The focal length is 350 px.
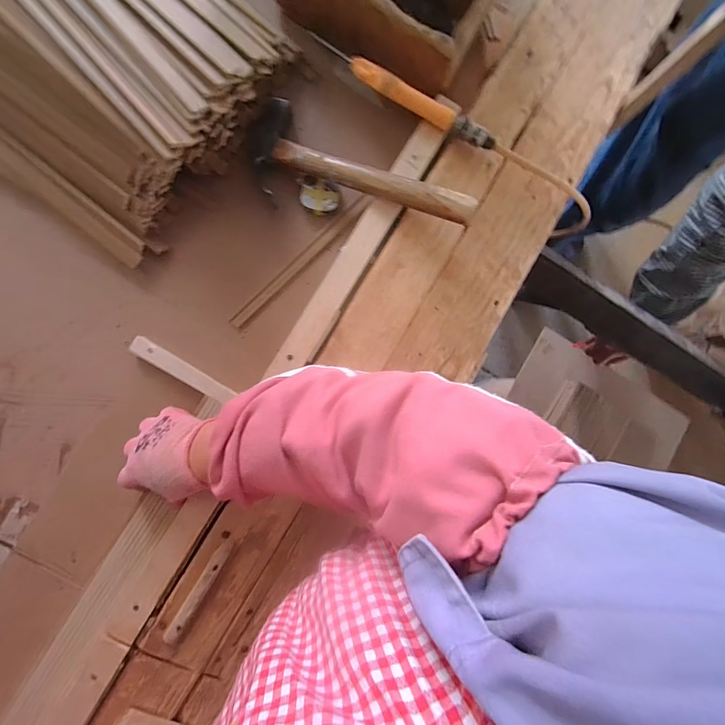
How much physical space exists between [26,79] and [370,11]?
37.5 centimetres

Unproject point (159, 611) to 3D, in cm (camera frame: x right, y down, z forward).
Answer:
(-21.7, 26.6, 37.8)

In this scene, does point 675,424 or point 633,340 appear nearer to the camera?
point 633,340

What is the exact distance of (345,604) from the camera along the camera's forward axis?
210 millimetres

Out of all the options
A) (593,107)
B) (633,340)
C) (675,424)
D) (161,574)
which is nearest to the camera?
(161,574)

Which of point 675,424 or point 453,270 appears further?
point 675,424

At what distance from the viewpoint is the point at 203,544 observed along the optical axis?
38.7 centimetres

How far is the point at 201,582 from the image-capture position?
37.6 centimetres

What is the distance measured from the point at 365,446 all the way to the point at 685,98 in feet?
2.732

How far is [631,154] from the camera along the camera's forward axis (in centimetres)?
74.8

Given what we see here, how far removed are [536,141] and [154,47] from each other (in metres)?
0.445

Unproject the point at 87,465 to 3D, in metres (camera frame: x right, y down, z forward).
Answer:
(-0.320, 0.120, 0.412)

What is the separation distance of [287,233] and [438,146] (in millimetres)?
212

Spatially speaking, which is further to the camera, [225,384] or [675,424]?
[675,424]

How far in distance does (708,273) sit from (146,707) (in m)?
0.953

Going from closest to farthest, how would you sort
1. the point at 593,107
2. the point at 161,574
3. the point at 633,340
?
the point at 161,574 < the point at 593,107 < the point at 633,340

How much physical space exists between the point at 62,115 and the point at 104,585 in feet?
1.679

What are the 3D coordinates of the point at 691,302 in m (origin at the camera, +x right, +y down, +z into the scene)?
(0.571, -0.104, 0.615)

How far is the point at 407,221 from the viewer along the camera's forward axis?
0.424 m

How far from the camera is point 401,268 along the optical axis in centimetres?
42.0

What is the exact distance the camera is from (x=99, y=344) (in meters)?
0.417

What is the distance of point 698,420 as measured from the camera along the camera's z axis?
141.7 cm

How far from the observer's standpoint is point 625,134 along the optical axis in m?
0.757
